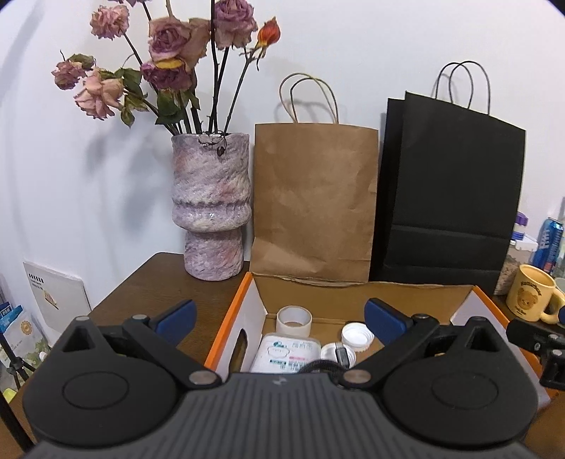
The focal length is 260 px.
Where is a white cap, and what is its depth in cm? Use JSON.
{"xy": [356, 335], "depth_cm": 30.1}
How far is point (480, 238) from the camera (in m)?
0.353
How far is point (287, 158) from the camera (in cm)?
41.6
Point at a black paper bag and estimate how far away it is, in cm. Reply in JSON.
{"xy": [450, 182], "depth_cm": 33.6}
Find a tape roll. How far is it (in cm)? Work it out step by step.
Position in the image: (295, 314)
Endpoints: (276, 318), (311, 323)
Apparent size = √((311 − 276)² + (323 − 318)²) = 35 px
Actual size ≈ 4.5 cm
Depth = focal length × actual size / apparent size = 260 × 4.5 / 35 = 33.4 cm
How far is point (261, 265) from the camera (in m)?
0.459
